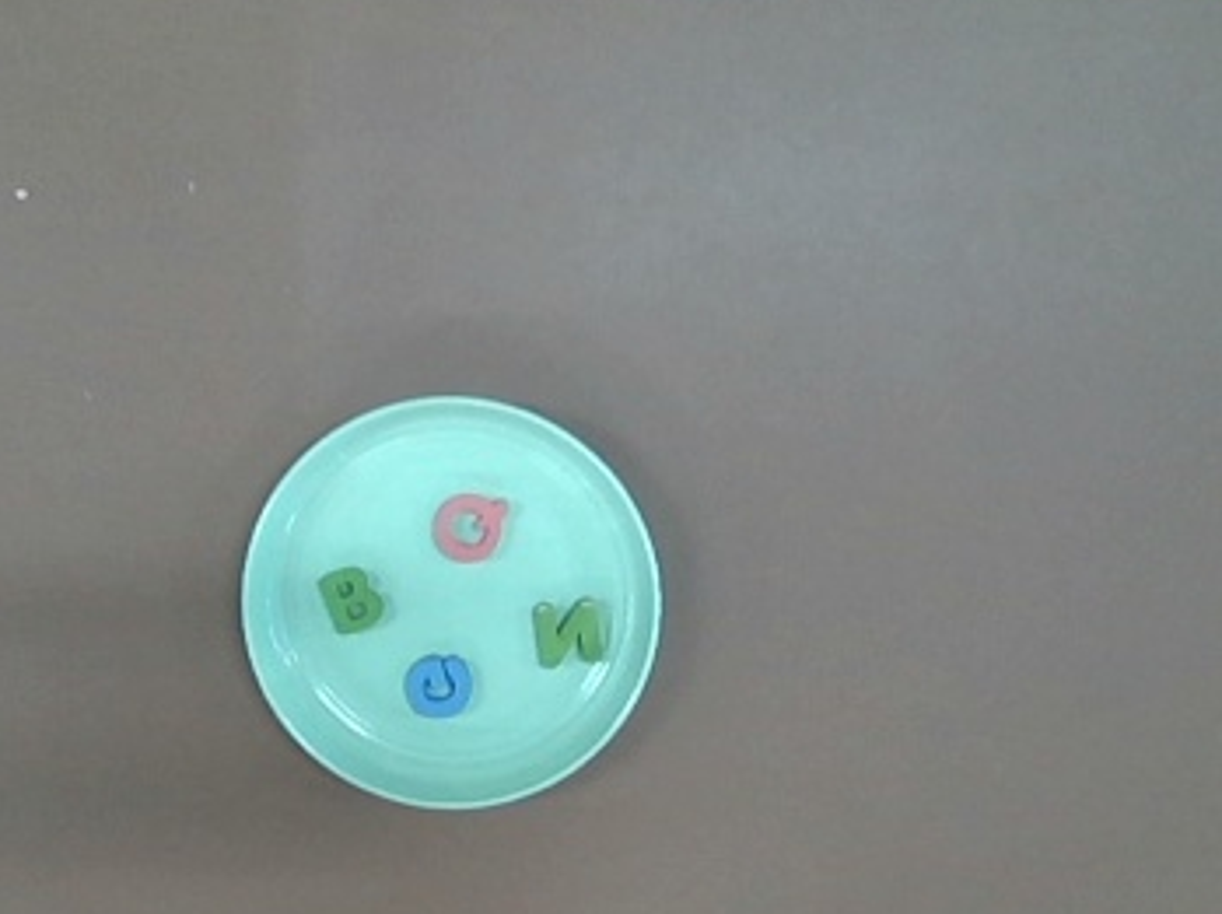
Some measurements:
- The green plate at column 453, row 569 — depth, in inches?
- 26.0 inches
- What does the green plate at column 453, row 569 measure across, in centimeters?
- 19.8 centimeters
